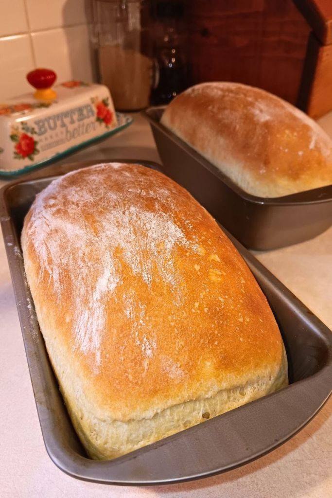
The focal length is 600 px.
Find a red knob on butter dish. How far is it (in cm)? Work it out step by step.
Position in the image: (43, 83)
Opposite edges: (37, 68), (48, 99)
Span in pixels = √((48 − 37)² + (99 − 68)²) = 33 px
True span ≈ 3.5 cm
Depth = focal length × true span / span in pixels = 600 × 3.5 / 33 = 63.6 cm
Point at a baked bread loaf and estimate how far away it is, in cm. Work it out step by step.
Position in the image: (145, 308)
Opposite edges: (69, 172), (204, 417)
Span in pixels = √((204 − 69)² + (417 − 172)²) = 280 px
True span ≈ 19.0 cm
Depth = focal length × true span / span in pixels = 600 × 19.0 / 280 = 40.7 cm
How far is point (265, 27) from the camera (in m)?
0.70
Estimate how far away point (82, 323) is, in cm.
40.3
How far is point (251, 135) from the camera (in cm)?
56.3
